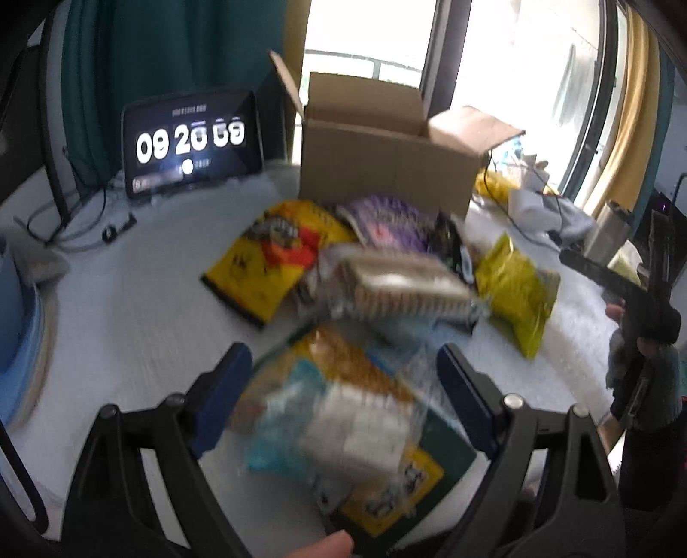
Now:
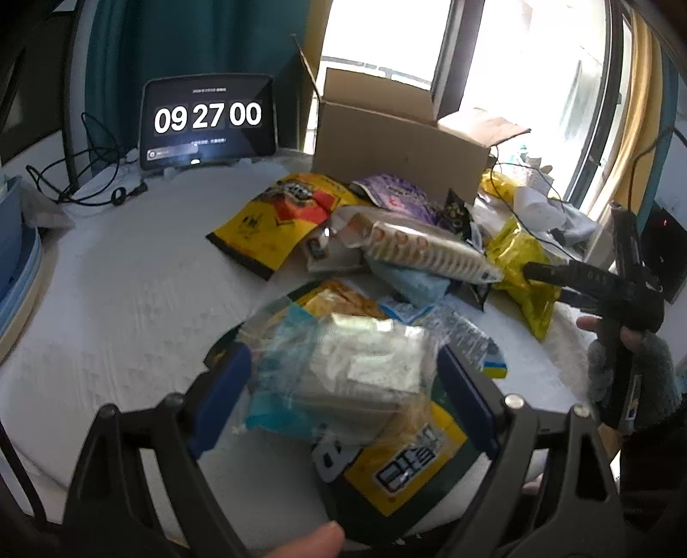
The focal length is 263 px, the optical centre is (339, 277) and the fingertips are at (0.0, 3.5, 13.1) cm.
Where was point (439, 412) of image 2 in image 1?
[420, 455]
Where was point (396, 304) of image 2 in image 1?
[383, 348]
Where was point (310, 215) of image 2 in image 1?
[297, 258]
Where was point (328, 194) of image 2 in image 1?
[314, 230]
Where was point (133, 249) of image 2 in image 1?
[130, 295]
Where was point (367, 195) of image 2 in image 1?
[354, 228]
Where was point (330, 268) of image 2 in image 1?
[319, 312]
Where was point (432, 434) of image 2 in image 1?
[413, 472]
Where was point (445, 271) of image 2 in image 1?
[432, 316]
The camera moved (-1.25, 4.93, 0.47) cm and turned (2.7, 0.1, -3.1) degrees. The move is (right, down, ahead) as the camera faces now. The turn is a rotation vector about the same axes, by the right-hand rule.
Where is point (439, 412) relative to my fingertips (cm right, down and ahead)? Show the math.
Match in image 1: (420, 455)
Lens distortion: too large to triangulate
Depth ~ 12.0 cm
Right of the camera ~ 5.4 cm
Down from the camera ~ 7.2 cm
Offset = (right, down, depth) - fingertips = (5.4, 7.2, 12.0) - (0.0, 3.5, 13.1) = (5.4, 3.7, -1.1) cm
Would closing now pinch that exact spot? no
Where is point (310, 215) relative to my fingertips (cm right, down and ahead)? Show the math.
Match in image 1: (297, 258)
Lens distortion: small
Corrected for the turn = (297, 258) rotated by (-2.7, -0.1, 3.1) degrees = (297, 268)
Shift in y = 268 - 215 = 53 px
Pixels from centre = 268 - 277 = -9 px
Depth = (focal length * move down - pixels from centre * move ahead) / shift = (263 * 4.93 - (-9) * 0.47) / 53 = (1296.59 - (-4.23)) / 53 = 1300.82 / 53 = 24.5 cm
Right of the camera ~ -2.8 cm
Down from the camera ~ -5.9 cm
Offset = (right, down, depth) - fingertips = (-2.8, -5.9, 24.5) - (0.0, 3.5, 13.1) = (-2.8, -9.4, 11.4) cm
Would closing now pinch that exact spot? no
